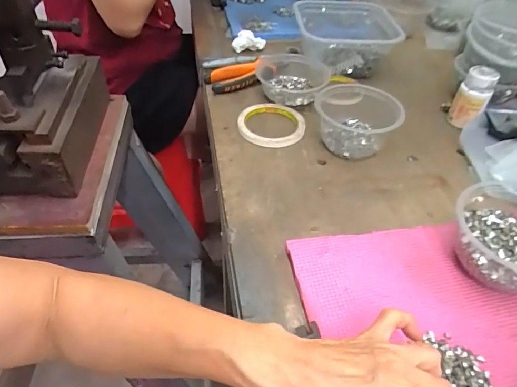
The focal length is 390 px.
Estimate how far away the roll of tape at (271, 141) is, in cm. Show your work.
Endpoints: (237, 124), (305, 124)
Real size ~ 10.2 cm
Size in pixels = 305 - 237 = 68 px
Distance from the camera = focal length * real size / size in pixels = 390 * 10.2 / 68 = 58.5 cm
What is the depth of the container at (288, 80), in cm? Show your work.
Endpoints: (255, 74), (331, 74)
Real size ~ 12.3 cm
Size in pixels = 331 - 255 = 76 px
Distance from the camera = focal length * real size / size in pixels = 390 * 12.3 / 76 = 63.1 cm
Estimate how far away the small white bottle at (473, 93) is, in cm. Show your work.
Endpoints: (488, 67), (456, 127)
Real size ~ 10.1 cm
Size in pixels = sqrt((488 - 456)**2 + (127 - 67)**2) = 68 px
Distance from the camera = focal length * real size / size in pixels = 390 * 10.1 / 68 = 57.9 cm
